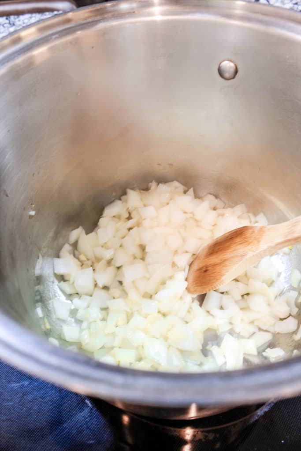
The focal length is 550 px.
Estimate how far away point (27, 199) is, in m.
0.28
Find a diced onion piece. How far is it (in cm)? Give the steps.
Position in the image: (232, 352)
Edge pixels: (227, 333), (236, 369)
Span in pixels = sqrt((236 - 227)^2 + (369 - 333)^2) = 37 px
True span: about 1.8 cm
Distance = focal length * true span / span in pixels = 550 * 1.8 / 37 = 26.8 cm
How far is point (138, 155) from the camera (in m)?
0.33
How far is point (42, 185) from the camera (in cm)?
28.7
